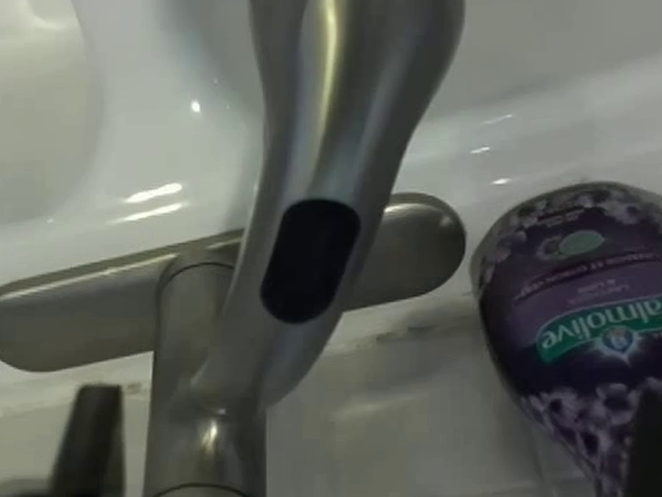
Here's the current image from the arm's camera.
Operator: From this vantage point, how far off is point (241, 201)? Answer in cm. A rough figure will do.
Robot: 47
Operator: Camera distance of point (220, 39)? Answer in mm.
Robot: 469
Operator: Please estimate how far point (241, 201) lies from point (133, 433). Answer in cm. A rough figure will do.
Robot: 14
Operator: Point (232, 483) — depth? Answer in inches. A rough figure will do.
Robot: 14
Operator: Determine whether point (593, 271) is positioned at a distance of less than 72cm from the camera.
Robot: yes
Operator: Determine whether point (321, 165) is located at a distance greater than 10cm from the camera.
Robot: yes
